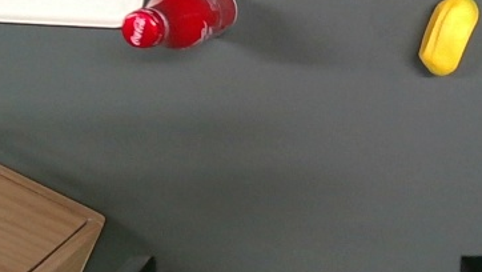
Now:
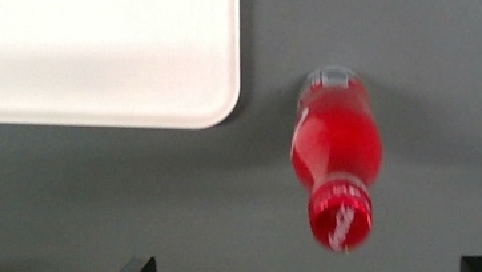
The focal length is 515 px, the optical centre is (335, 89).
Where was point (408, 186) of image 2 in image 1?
[271, 78]
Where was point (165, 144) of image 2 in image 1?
[95, 41]
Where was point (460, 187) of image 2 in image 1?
[311, 81]
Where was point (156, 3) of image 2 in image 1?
out of view
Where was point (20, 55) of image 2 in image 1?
out of view
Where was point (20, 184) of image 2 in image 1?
out of view
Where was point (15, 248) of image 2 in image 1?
out of view
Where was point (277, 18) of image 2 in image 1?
out of view
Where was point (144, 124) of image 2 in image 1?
[79, 24]
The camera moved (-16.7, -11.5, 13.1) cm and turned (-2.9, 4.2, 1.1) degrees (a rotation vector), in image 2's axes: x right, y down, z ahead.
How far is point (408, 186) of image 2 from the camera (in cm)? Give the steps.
Match in image 1: (271, 78)
Lens distortion: small
With the camera's turn undone = (271, 78) rotated by (2.9, -4.2, -1.1) degrees = (232, 53)
Parallax in x = 232 - 408 = -176 px
Pixels from centre = 232 - 335 = -103 px
Depth = (focal length * move right - pixels from centre * move ahead) / parallax = (515 * (-16.7) - (-103) * 13.1) / (-176) = (-8600.5 - (-1349.3)) / (-176) = -7251.2 / (-176) = 41.2 cm
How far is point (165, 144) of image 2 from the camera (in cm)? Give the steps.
Match in image 1: (95, 41)
Lens distortion: small
With the camera's turn undone = (95, 41) rotated by (2.9, -4.2, -1.1) degrees = (45, 17)
Parallax in y = 17 - 144 = -127 px
Pixels from centre = 17 - 89 = -72 px
Depth = (focal length * move down - pixels from centre * move ahead) / parallax = (515 * (-11.5) - (-72) * 13.1) / (-127) = (-5922.5 - (-943.2)) / (-127) = -4979.3 / (-127) = 39.2 cm
